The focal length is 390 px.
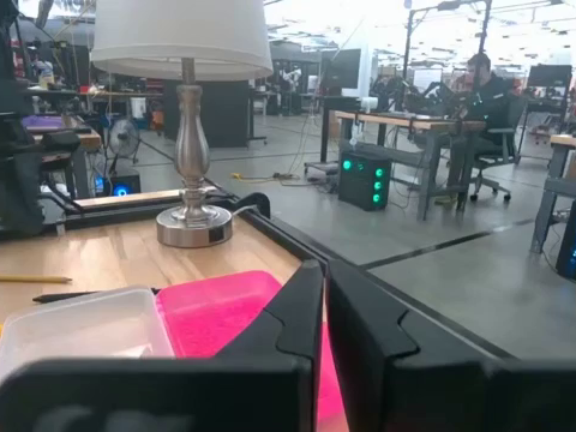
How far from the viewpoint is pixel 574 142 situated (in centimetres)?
229.1

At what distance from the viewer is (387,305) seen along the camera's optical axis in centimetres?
7.7

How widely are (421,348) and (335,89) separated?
4.181m

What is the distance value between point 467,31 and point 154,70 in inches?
167.96

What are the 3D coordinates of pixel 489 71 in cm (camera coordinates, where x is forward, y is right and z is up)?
(341.4, 179.0, 128.6)

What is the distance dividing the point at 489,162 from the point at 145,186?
3089 mm

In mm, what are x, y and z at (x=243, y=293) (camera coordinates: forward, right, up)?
(465, -53, -92)

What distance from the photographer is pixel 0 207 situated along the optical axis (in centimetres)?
37.7

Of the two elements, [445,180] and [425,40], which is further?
[425,40]

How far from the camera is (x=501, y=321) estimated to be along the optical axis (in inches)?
75.69

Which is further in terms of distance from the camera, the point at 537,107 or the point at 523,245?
the point at 537,107

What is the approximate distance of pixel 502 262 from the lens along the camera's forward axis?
2.581 meters

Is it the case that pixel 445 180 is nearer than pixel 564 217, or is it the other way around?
pixel 564 217

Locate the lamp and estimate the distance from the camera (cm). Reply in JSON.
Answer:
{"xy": [186, 108], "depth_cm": 59.5}

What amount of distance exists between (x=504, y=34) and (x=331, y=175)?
278.5 cm

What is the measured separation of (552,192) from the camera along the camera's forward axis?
2496mm

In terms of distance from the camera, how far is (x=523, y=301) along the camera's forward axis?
2103 mm

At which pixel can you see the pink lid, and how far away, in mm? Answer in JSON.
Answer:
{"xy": [227, 315], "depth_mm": 438}

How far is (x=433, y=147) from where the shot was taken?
3.134 m

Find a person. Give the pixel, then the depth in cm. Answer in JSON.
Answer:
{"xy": [481, 83], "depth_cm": 344.2}
